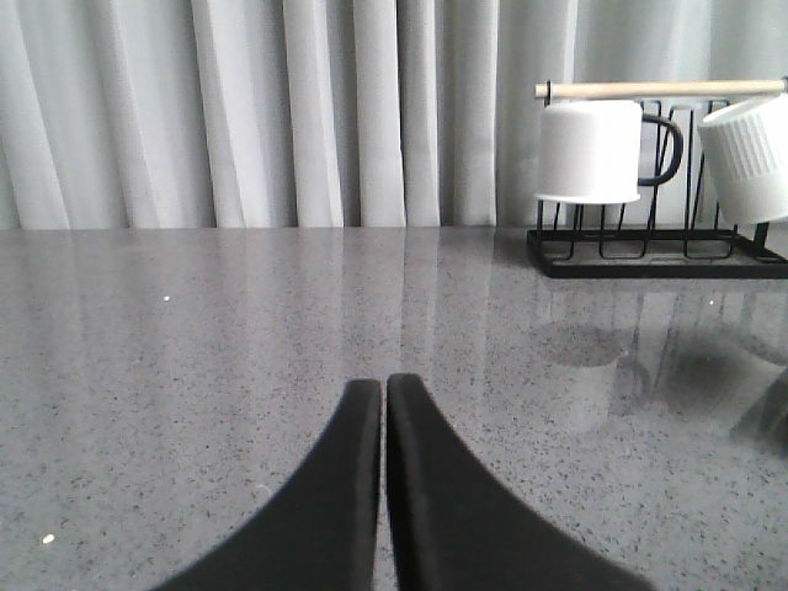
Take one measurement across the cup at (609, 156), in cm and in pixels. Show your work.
Real size: about 8.8 cm
Edge pixels: (609, 100), (609, 203)
Apparent size = 203 - 100 = 103 px
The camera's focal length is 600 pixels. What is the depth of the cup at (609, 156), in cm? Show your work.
Depth = focal length * real size / apparent size = 600 * 8.8 / 103 = 51.3 cm
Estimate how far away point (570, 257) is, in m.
0.623
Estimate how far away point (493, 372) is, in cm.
40.6
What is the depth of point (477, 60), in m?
0.734
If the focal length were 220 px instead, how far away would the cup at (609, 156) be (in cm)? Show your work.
Depth = focal length * real size / apparent size = 220 * 8.8 / 103 = 18.8 cm
